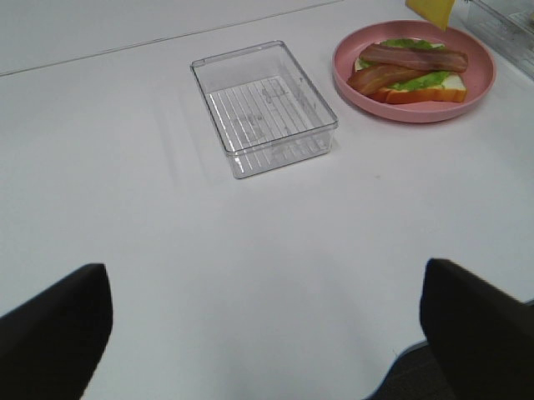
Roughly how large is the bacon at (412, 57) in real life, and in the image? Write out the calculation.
True size ≈ 13.9 cm
Endpoints: (360, 55), (467, 61)
Size in pixels = √((467 − 360)² + (61 − 55)²) = 107 px
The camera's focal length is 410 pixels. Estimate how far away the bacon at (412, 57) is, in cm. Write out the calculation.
Distance = focal length × true size ÷ size in pixels = 410 × 13.9 ÷ 107 = 53.3 cm
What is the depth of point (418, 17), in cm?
68.1
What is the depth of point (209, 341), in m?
0.36
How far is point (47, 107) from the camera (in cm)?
58.1
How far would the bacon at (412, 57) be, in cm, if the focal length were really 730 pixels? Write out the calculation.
Distance = focal length × true size ÷ size in pixels = 730 × 13.9 ÷ 107 = 94.8 cm
